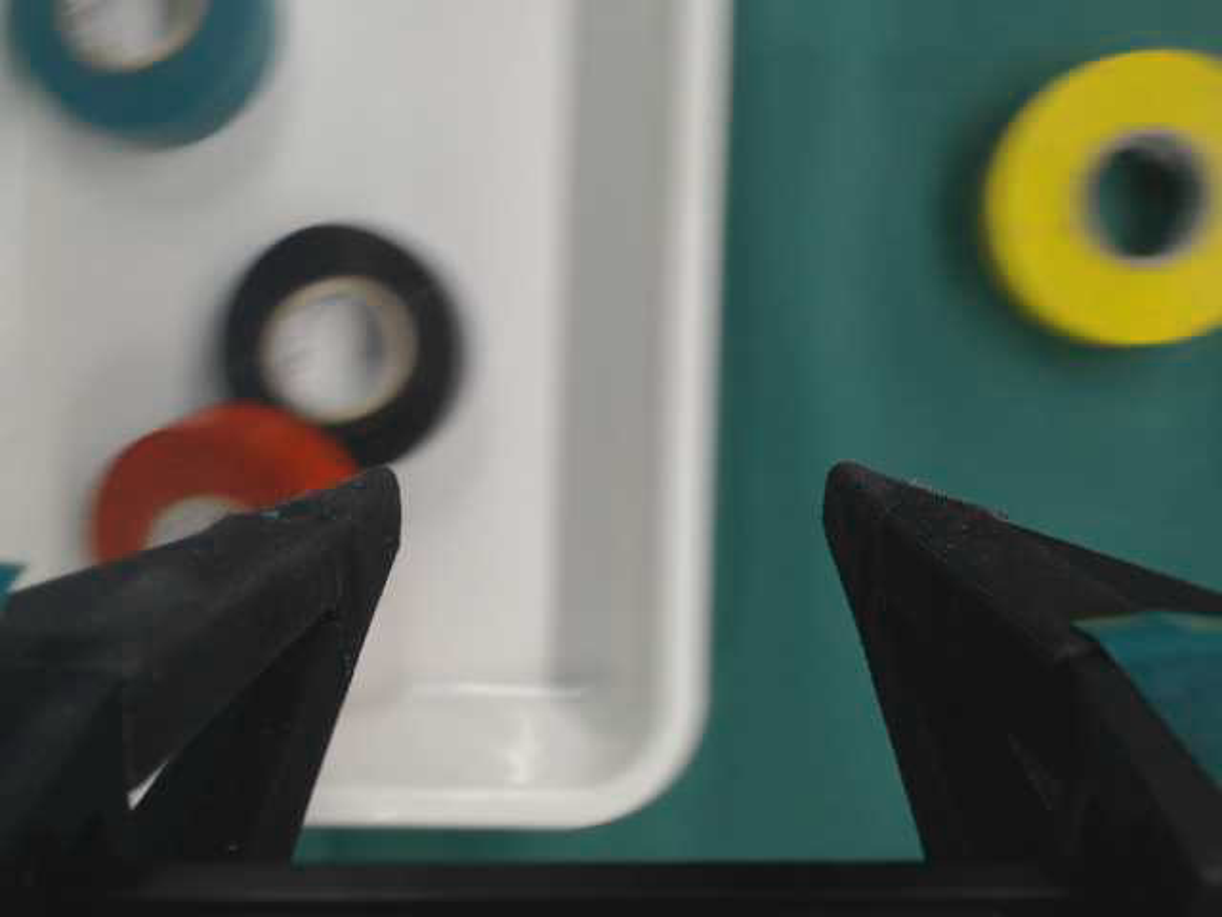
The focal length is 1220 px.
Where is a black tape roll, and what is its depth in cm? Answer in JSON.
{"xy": [333, 258], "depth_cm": 32.3}
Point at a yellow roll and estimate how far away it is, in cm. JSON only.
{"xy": [1089, 291], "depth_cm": 31.2}
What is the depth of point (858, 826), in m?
0.338
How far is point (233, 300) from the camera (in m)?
0.325
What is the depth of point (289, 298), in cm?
32.4
